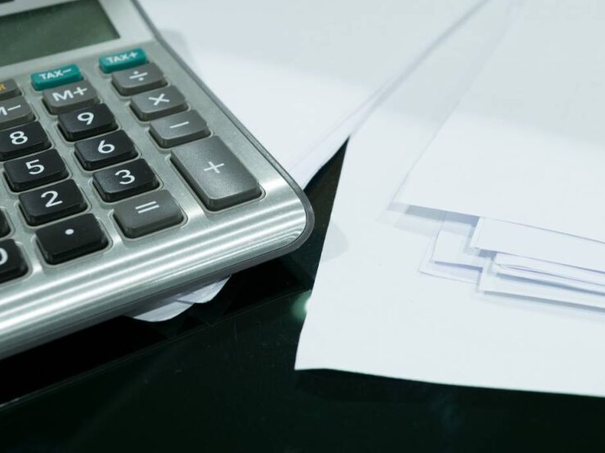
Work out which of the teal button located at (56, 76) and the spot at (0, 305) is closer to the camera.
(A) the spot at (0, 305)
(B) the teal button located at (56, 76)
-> A
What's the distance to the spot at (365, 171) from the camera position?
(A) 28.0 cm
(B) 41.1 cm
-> A
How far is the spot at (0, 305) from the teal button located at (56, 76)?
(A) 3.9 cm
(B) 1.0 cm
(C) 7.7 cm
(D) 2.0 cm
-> C
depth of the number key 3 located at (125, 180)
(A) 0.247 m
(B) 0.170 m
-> A
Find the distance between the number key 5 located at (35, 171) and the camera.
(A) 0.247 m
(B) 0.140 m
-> A
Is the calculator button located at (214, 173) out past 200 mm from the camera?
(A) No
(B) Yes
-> B
